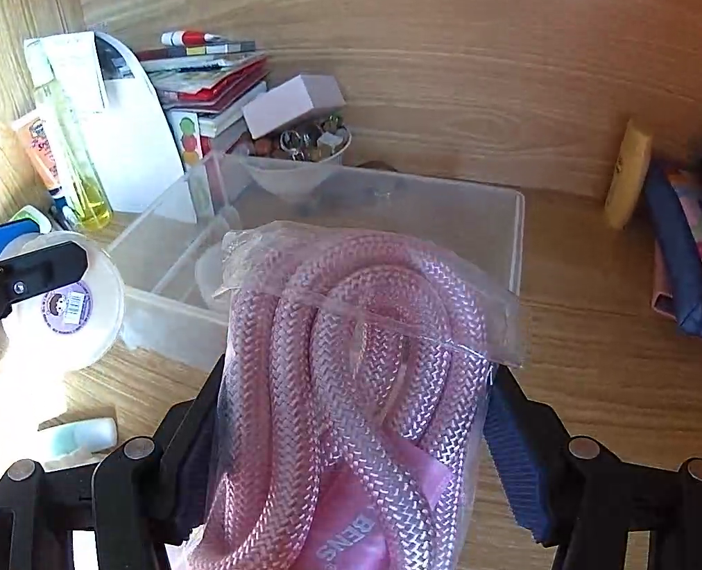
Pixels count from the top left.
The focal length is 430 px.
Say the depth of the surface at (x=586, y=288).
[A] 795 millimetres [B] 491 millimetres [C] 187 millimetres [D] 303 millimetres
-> D
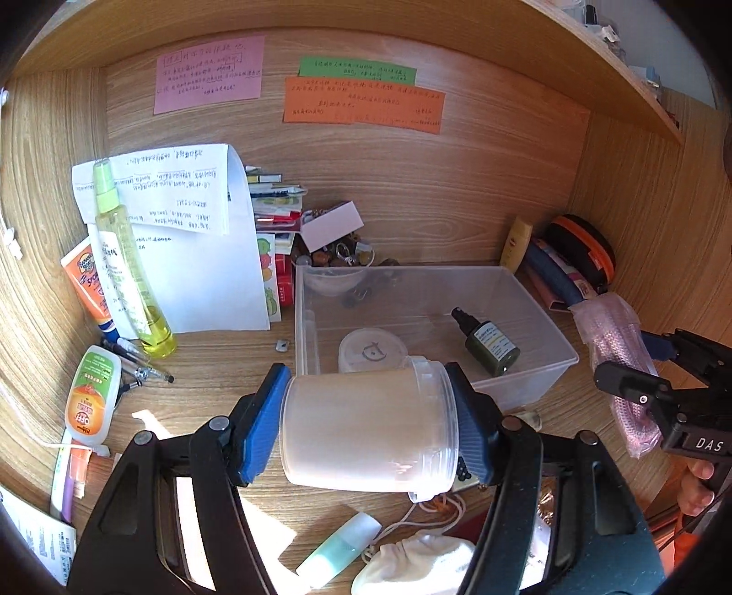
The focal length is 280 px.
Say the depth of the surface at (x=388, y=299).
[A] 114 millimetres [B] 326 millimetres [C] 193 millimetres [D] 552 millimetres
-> B
